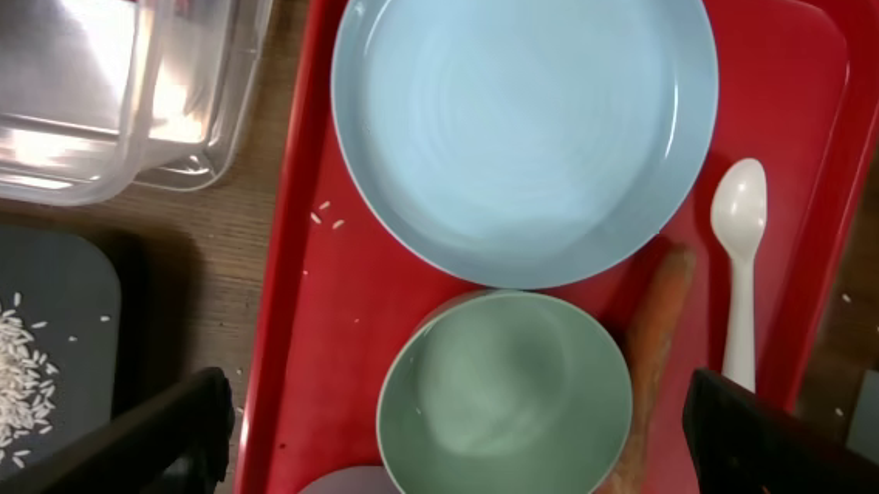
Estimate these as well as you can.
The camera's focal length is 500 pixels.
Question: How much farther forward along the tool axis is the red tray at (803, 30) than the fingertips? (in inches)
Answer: approximately 8.5 in

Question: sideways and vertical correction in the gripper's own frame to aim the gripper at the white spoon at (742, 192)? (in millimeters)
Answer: 152 mm to the right, 35 mm down

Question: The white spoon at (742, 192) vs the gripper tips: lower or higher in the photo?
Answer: higher

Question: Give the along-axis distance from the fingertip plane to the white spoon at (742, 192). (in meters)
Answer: approximately 0.178 m

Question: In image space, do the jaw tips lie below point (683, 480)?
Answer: no

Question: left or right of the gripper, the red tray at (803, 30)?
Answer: right

